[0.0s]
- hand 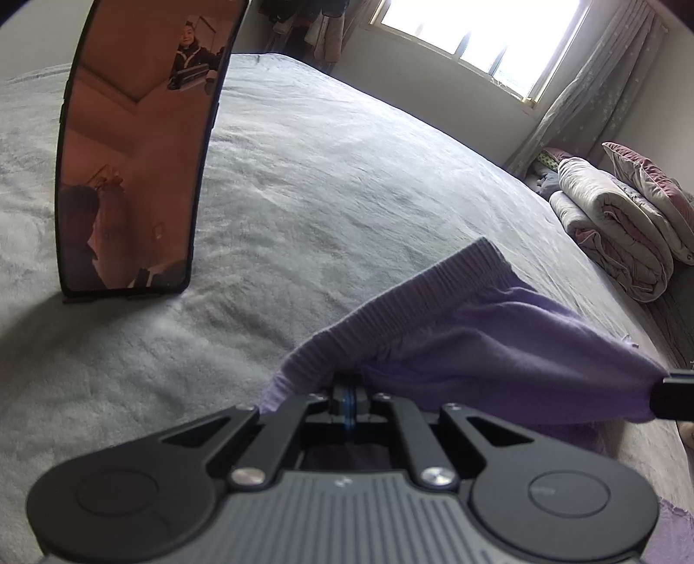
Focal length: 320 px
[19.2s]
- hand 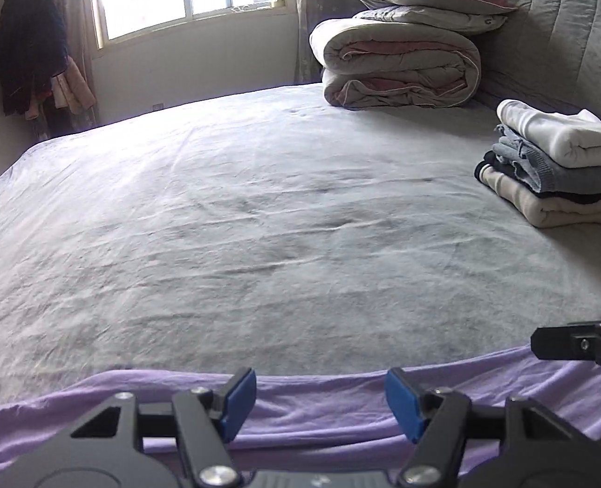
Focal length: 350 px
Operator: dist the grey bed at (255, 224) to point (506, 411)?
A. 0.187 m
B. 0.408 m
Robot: B
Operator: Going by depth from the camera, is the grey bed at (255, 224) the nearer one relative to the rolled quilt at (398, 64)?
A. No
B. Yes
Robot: B
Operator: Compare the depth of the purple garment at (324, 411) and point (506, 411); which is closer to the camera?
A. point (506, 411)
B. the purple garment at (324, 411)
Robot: A
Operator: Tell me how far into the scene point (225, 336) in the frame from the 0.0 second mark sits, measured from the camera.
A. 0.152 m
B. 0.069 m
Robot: A
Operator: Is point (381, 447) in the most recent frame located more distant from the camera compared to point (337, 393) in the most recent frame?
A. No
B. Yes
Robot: A
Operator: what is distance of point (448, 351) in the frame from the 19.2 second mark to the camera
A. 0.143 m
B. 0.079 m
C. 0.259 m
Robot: C
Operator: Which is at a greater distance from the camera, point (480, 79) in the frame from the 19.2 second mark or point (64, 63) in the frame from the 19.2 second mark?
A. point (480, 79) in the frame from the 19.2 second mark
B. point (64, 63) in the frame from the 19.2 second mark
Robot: B
